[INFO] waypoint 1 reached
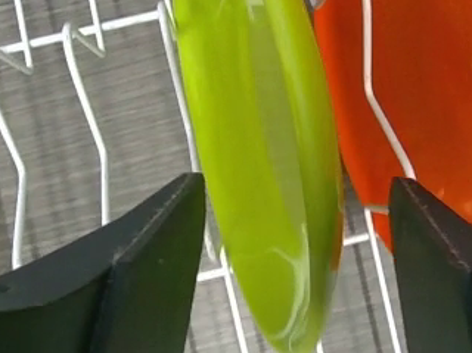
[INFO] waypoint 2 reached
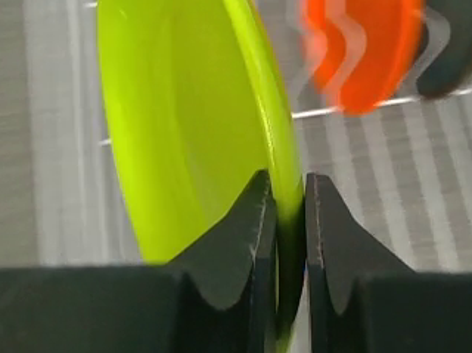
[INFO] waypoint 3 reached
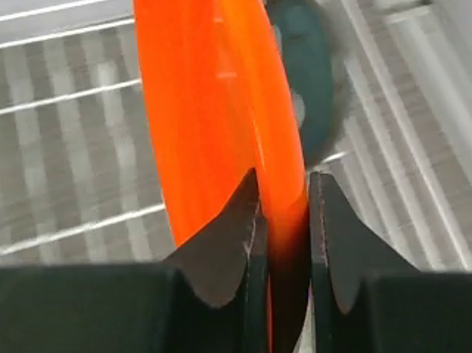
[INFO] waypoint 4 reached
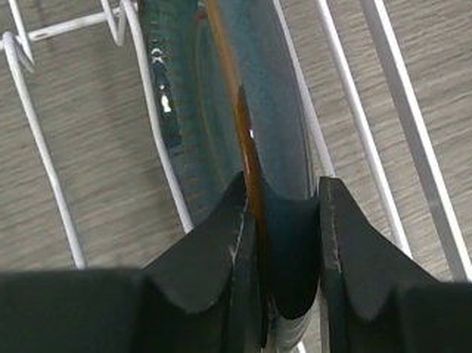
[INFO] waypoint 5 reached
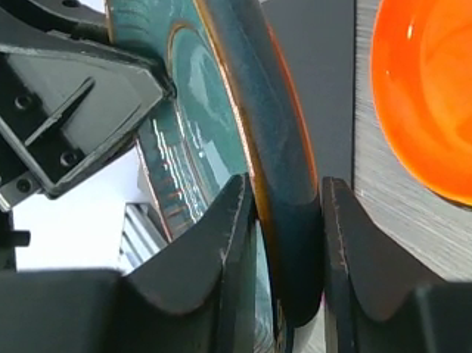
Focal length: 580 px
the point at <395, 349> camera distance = 1.8 inches
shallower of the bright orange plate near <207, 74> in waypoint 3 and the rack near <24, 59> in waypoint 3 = the bright orange plate
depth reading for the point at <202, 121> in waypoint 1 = 8.7 inches
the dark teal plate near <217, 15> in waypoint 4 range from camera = 4.3 inches
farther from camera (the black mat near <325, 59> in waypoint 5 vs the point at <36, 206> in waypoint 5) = the point at <36, 206> in waypoint 5
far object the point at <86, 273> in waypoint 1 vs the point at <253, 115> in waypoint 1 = the point at <253, 115> in waypoint 1
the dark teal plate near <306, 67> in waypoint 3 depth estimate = 17.0 inches
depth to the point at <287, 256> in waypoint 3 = 4.1 inches
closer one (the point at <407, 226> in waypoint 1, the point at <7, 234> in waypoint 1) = the point at <407, 226> in waypoint 1
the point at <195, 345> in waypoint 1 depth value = 10.6 inches
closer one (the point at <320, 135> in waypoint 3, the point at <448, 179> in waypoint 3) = the point at <320, 135> in waypoint 3
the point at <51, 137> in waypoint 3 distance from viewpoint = 19.1 inches
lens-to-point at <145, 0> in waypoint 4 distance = 7.8 inches
